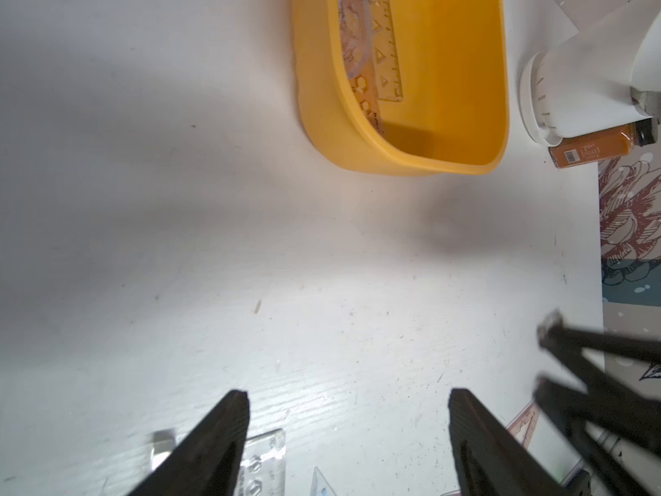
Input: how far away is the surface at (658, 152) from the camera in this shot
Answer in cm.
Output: 49.7
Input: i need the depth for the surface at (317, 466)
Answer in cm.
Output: 19.1
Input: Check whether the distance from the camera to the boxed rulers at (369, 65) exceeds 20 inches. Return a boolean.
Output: False
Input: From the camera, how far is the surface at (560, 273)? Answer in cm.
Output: 41.0
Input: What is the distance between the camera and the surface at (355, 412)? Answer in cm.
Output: 20.8
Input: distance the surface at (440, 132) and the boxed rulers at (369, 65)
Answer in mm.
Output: 87
